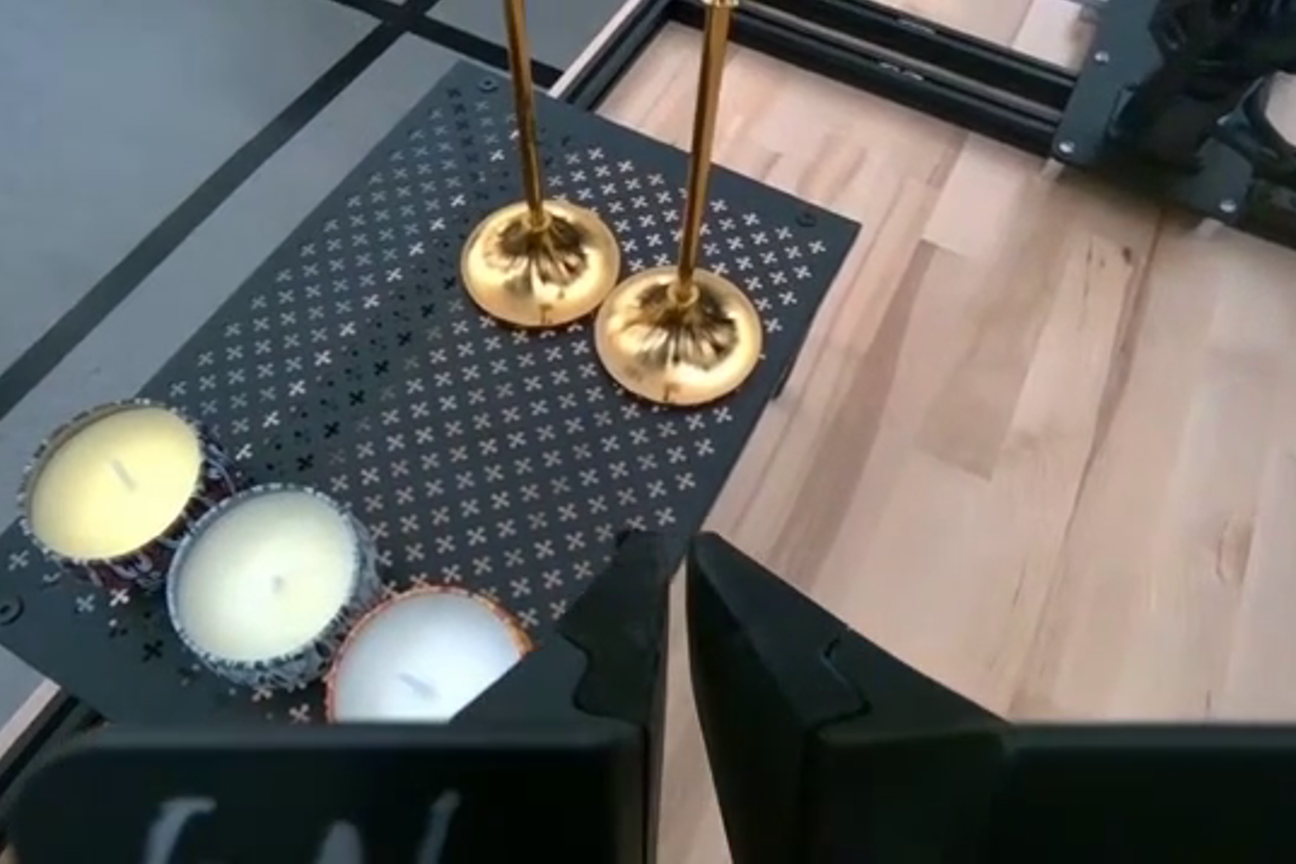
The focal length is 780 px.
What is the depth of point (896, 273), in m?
0.513
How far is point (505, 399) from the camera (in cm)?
30.9
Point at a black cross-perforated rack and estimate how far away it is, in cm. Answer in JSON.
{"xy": [450, 418], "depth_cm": 30.5}
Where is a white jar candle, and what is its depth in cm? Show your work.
Location: (273, 578)
Edge pixels: (207, 666), (331, 502)
Apparent size = √((331 − 207)² + (666 − 502)²) = 206 px
Physical size ≈ 5.8 cm
Distance = focal length × physical size / apparent size = 780 × 5.8 / 206 = 22.0 cm
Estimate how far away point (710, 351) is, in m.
0.307
